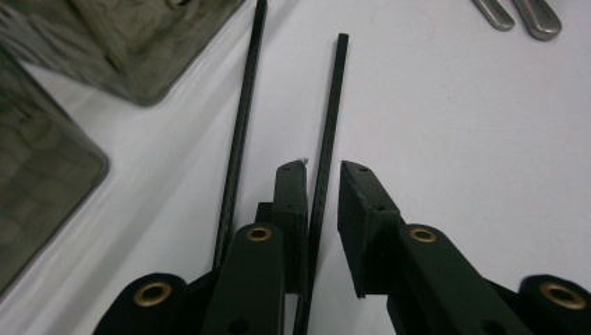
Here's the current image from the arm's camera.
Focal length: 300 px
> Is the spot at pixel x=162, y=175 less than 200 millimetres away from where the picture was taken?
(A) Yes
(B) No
A
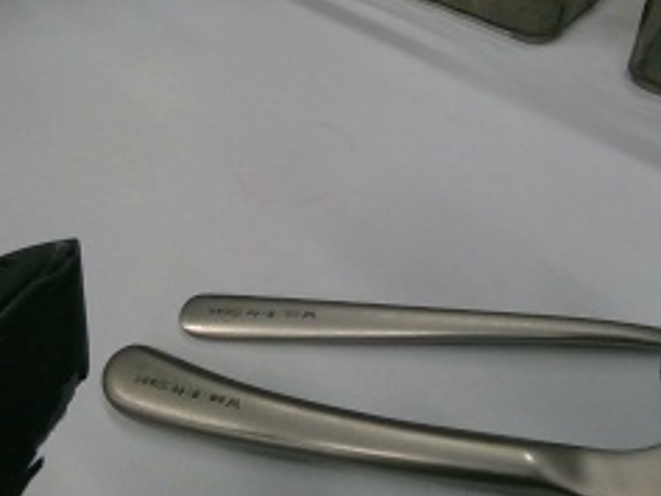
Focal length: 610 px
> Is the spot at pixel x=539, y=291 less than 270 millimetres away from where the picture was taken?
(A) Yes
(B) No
A
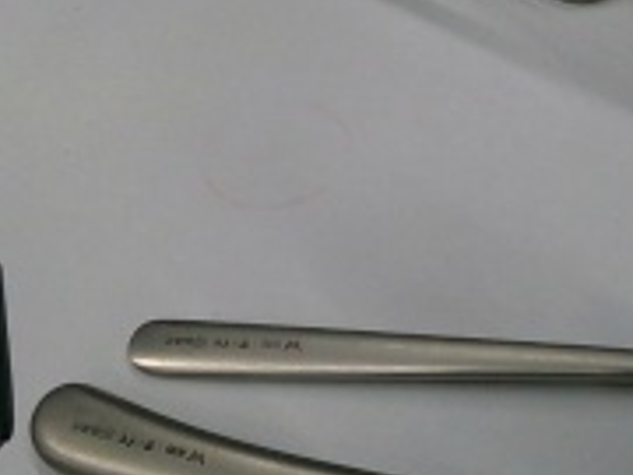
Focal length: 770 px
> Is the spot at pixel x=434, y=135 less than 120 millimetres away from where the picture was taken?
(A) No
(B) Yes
A
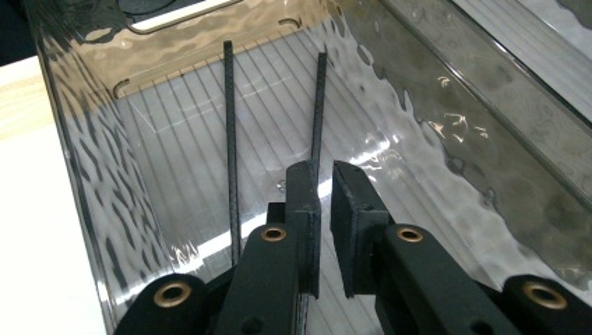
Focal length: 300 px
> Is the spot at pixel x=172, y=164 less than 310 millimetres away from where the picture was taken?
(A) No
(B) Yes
B
